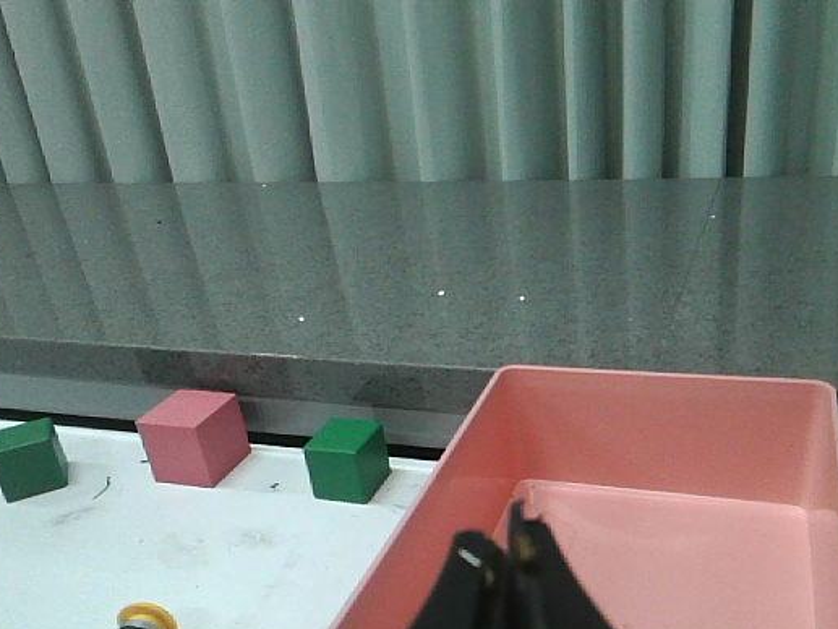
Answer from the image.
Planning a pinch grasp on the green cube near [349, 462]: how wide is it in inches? Around 2.6 in
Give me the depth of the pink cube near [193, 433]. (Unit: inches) Around 26.1 in
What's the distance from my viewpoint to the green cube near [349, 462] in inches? Around 24.6 in
